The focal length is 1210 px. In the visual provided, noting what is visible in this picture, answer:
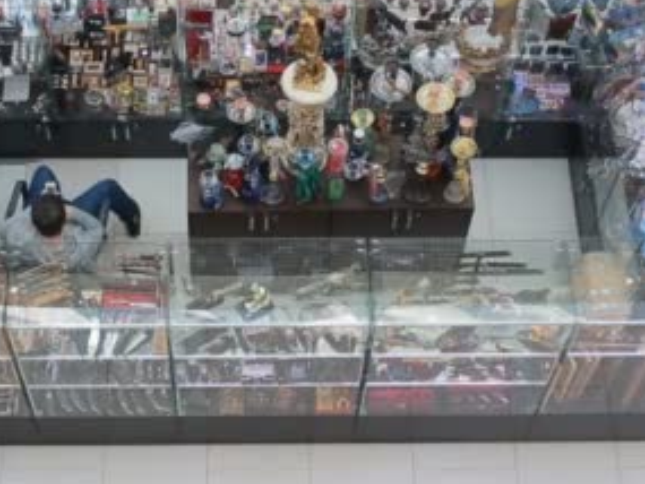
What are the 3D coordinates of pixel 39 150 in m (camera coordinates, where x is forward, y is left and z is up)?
(7.61, 1.80, 0.58)

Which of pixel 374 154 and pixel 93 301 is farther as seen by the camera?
pixel 374 154

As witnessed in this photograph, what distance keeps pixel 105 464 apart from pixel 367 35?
3.03 m

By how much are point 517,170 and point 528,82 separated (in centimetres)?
59

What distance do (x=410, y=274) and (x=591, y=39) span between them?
2.46 m

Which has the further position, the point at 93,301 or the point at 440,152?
the point at 440,152

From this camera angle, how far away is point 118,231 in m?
7.35

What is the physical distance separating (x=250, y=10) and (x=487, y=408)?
2.84 metres

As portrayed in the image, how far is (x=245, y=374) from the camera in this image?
20.2 feet

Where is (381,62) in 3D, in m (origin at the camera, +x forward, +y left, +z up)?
(7.38, -0.35, 1.09)

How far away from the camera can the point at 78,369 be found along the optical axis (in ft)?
20.0

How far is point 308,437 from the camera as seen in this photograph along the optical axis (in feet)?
21.7

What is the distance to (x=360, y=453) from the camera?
6.65 m

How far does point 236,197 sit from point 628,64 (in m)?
2.56

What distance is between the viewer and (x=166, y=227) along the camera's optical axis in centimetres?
741

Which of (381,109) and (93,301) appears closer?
(93,301)

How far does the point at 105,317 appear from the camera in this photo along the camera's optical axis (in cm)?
580

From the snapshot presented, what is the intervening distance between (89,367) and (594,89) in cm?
353

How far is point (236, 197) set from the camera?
22.3 ft

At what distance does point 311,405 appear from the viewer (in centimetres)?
642

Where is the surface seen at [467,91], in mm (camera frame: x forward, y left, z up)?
(7232, -851, 887)
